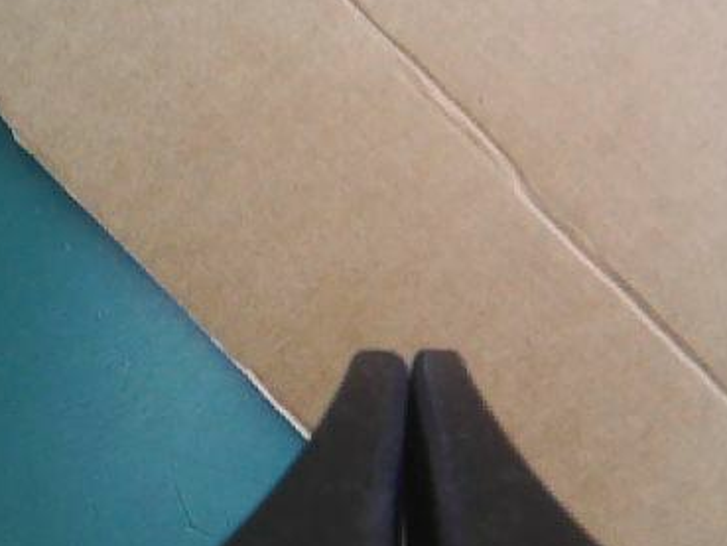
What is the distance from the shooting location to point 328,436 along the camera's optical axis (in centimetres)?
9.8

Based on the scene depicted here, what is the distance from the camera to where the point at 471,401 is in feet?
0.349

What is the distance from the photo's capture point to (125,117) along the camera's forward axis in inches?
10.81

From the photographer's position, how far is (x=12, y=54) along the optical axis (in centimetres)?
27.5

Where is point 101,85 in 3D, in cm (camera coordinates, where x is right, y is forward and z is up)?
(-7.4, 27.4, 5.3)

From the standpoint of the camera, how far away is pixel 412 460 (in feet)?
0.335

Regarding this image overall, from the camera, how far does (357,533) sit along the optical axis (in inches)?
3.22

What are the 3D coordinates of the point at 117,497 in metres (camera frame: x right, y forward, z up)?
(-0.068, 0.282, -0.061)

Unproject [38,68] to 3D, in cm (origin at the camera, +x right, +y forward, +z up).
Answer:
(-9.2, 27.5, 5.8)

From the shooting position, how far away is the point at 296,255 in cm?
27.5

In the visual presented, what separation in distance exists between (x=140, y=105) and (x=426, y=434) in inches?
7.81

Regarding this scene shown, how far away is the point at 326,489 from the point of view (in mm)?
89

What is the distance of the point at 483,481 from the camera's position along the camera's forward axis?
0.295 ft
